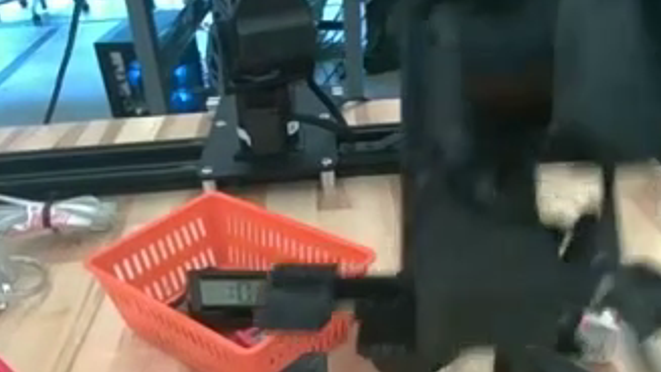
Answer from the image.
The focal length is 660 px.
Let me know the depth of the spot at (75, 364). A rough figure will do.

About 41cm

What's the depth to the spot at (564, 21)? A rough figure will do.

About 19cm

Can you tell how far the spot at (33, 209) is from the camera? A rough figure will do.

About 54cm

Is the spot at (273, 356) more distant from the camera than 50cm? Yes or no?

No

Identify whichever of the spot at (225, 217) and the spot at (288, 85) lies farther from the camera.

The spot at (288, 85)

